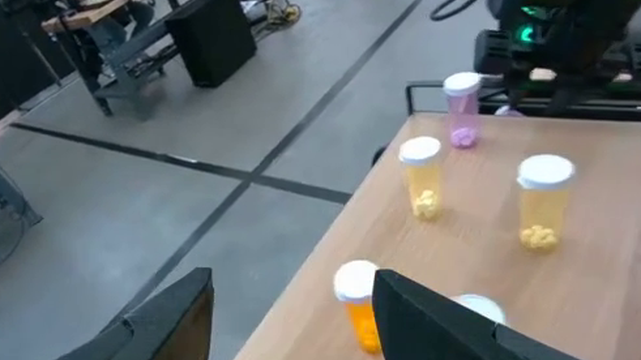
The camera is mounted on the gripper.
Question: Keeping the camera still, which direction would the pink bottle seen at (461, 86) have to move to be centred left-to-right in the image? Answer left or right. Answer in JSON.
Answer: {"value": "left"}

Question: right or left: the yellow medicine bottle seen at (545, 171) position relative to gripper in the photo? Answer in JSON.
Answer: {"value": "right"}

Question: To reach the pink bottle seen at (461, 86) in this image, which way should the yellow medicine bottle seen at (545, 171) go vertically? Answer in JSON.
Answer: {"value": "up"}

